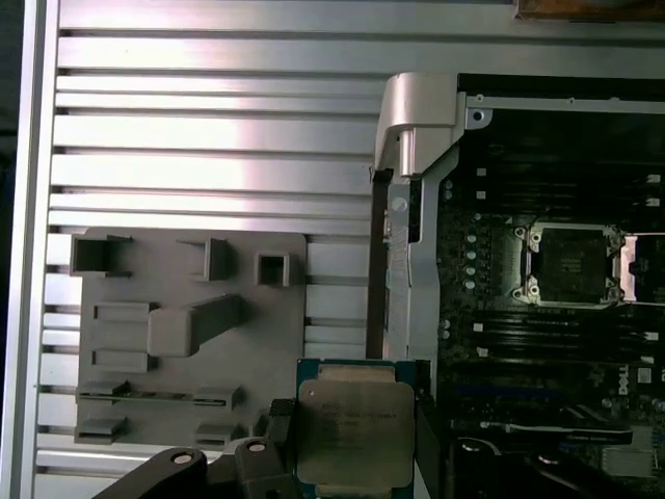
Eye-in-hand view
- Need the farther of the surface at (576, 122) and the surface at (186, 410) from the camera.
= surface at (186, 410)
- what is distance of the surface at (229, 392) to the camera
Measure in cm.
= 37.9
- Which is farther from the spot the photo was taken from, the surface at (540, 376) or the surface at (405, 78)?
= surface at (540, 376)
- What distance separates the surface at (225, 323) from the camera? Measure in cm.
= 35.7
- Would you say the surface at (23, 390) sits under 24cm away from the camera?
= No.
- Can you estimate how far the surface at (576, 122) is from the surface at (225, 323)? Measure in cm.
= 29.7
